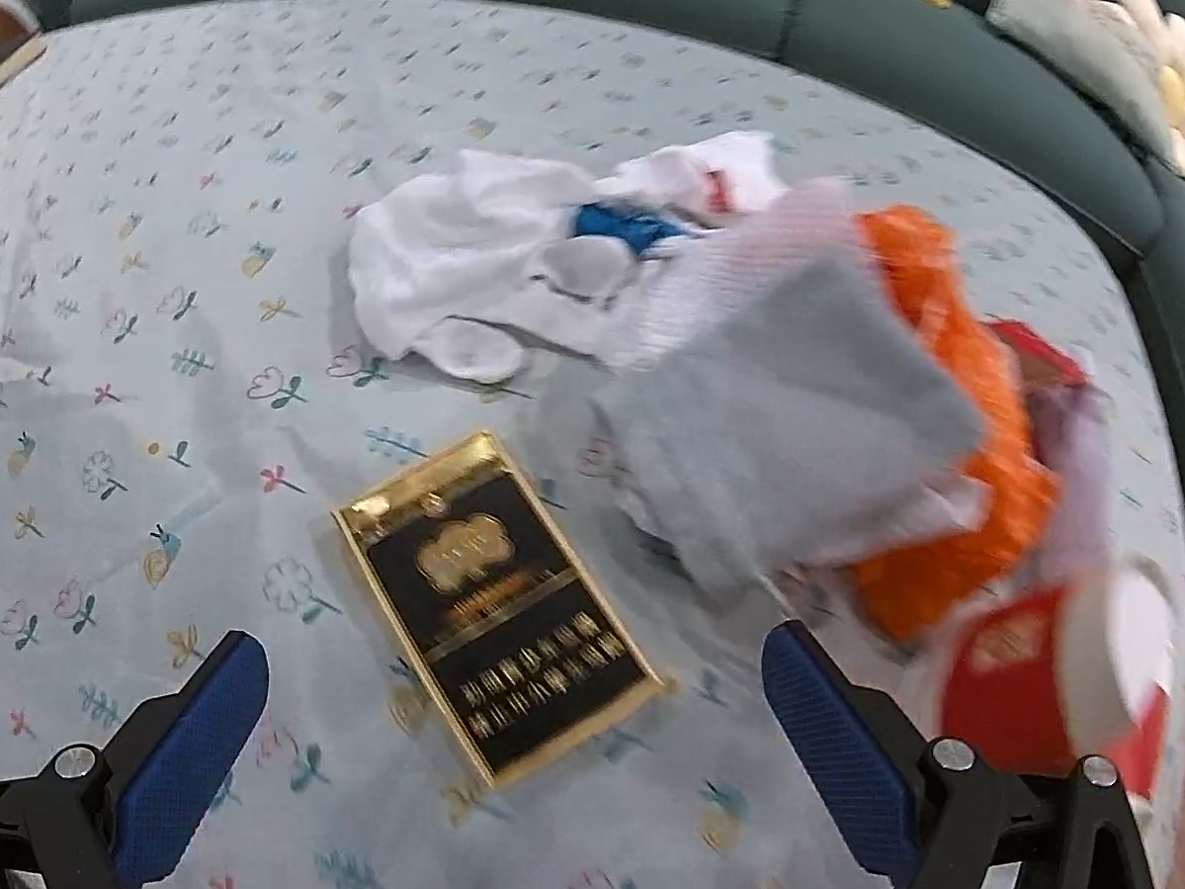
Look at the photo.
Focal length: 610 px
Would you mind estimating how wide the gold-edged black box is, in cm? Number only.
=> 5.5
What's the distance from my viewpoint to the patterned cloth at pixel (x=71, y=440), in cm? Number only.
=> 19.9
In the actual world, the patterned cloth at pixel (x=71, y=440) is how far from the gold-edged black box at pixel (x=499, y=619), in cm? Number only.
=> 18.4
